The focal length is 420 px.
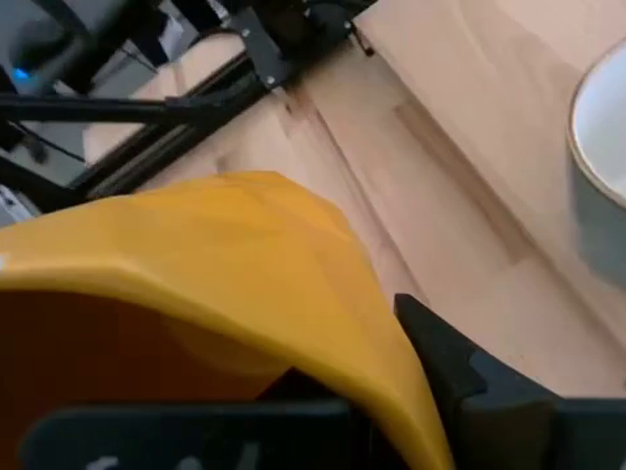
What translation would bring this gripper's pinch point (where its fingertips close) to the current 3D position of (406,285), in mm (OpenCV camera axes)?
(59, 23, 241)

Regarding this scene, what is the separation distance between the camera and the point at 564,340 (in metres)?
0.28

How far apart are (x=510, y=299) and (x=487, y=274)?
0.03m

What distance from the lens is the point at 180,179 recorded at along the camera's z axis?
1.787 ft

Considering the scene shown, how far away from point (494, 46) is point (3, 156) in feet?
1.72

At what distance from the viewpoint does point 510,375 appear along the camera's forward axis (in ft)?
0.21

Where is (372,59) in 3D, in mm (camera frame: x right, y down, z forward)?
(67, -195, 469)

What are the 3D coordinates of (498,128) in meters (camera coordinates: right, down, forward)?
(0.142, -0.081, 0.313)

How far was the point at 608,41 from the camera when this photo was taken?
29.9 centimetres

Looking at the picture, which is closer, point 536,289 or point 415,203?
point 536,289

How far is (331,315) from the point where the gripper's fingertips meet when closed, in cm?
4.0

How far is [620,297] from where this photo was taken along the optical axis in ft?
0.77

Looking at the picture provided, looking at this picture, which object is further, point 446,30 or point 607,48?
point 446,30

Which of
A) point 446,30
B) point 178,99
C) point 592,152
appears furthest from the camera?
point 178,99

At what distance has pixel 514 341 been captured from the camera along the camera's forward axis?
11.55 inches

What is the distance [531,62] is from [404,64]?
108mm

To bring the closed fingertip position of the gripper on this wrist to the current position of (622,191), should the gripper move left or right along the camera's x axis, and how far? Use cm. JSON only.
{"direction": "right", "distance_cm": 9.7}

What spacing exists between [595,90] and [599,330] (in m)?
0.18

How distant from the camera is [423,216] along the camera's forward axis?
36.6 centimetres

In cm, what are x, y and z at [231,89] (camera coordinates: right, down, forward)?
(-9.8, -17.6, 52.5)

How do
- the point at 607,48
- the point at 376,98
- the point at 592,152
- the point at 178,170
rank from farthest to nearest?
1. the point at 178,170
2. the point at 376,98
3. the point at 607,48
4. the point at 592,152

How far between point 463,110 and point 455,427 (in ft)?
1.04

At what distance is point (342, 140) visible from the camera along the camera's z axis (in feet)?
1.46

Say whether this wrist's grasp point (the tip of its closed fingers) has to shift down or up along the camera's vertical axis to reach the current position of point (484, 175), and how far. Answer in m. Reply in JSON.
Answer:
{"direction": "up", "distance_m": 0.063}

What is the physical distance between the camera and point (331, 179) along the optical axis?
0.43 m

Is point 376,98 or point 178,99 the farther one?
point 178,99

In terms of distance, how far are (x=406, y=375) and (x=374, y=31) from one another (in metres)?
0.42
